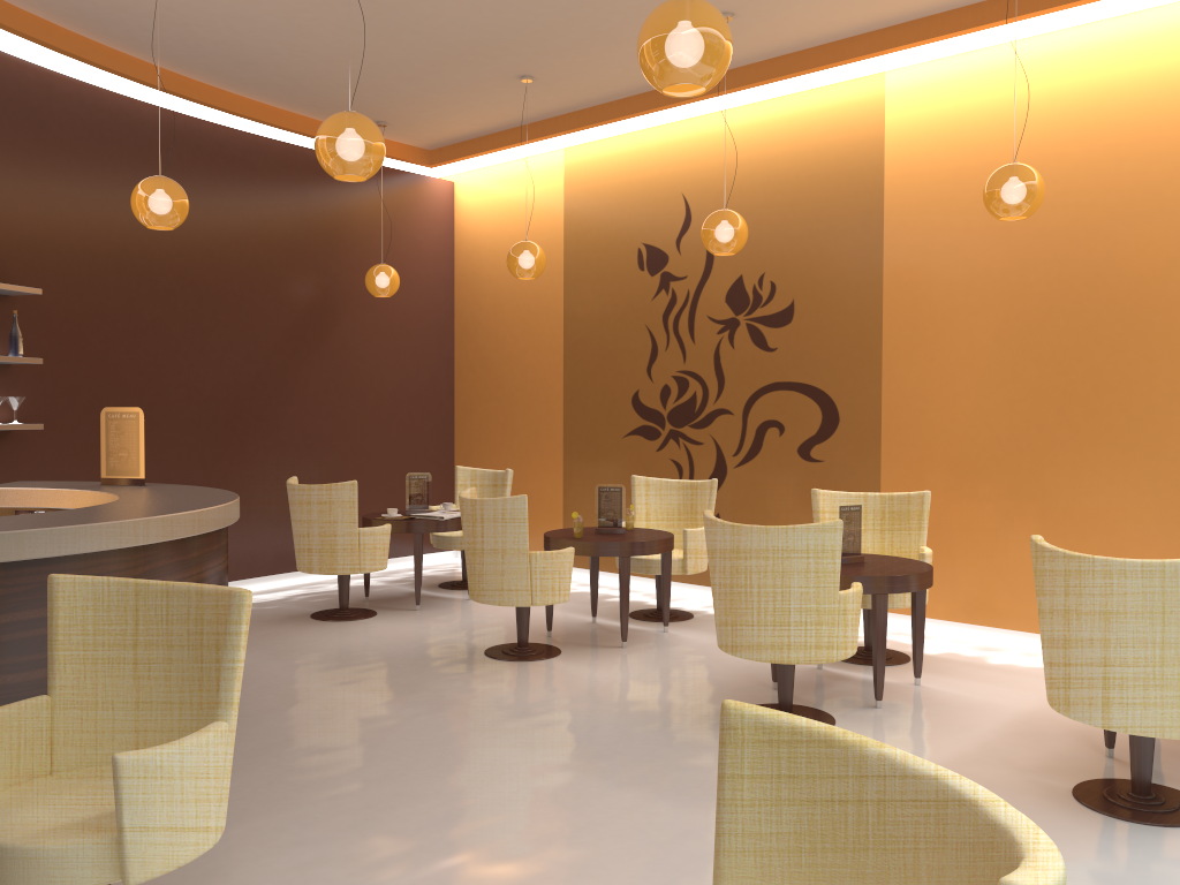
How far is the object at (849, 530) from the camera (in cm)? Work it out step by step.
Edge pixels: (850, 505), (851, 563)
Physical size ≈ 31.5 cm
Size in the image = √((851 - 850)² + (563 - 505)²) = 58 px
Focal length ≈ 1020 px
Depth = focal length · physical size / size in the image = 1020 · 31.5 / 58 = 554.0 cm
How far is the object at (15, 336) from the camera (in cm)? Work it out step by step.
Edge pixels: (16, 310), (13, 356)
Physical size ≈ 29.7 cm
Size in the image = √((16 - 13)² + (356 - 310)²) = 46 px
Depth = focal length · physical size / size in the image = 1020 · 29.7 / 46 = 658.6 cm
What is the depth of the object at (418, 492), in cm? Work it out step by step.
Edge pixels: (418, 472), (419, 512)
Physical size ≈ 32.3 cm
Size in the image = √((419 - 418)² + (512 - 472)²) = 40 px
Depth = focal length · physical size / size in the image = 1020 · 32.3 / 40 = 823.6 cm
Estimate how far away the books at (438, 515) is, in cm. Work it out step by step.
Edge pixels: (409, 513), (460, 515)
Physical size ≈ 39.9 cm
Size in the image = √((460 - 409)² + (515 - 513)²) = 51 px
Depth = focal length · physical size / size in the image = 1020 · 39.9 / 51 = 798.0 cm
